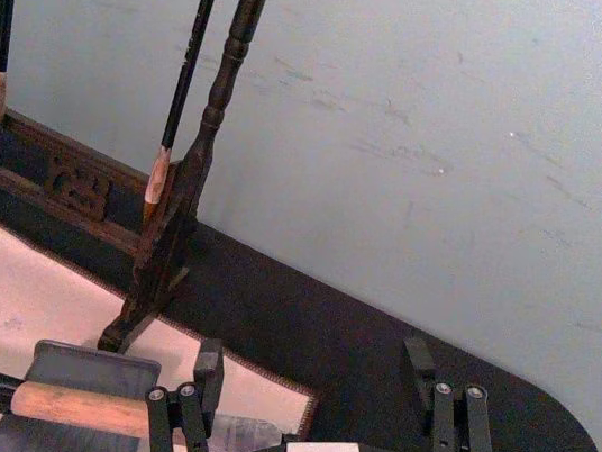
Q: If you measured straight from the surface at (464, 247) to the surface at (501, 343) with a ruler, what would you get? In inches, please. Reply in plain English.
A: The direct distance between the surface at (464, 247) and the surface at (501, 343) works out to 4.3 in.
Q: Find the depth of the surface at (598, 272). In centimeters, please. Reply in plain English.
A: Seen from the camera, the surface at (598, 272) lies at a depth of 39.3 cm.
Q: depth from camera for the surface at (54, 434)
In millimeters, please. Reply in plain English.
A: From the lens, the surface at (54, 434) is about 204 mm away.
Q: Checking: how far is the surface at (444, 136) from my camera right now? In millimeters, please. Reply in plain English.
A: The distance from the camera to the surface at (444, 136) is 383 mm.
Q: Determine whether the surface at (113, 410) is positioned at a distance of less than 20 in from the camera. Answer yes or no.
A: yes
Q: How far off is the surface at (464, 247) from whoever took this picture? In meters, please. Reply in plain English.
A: The distance from the camera to the surface at (464, 247) is 0.415 m.
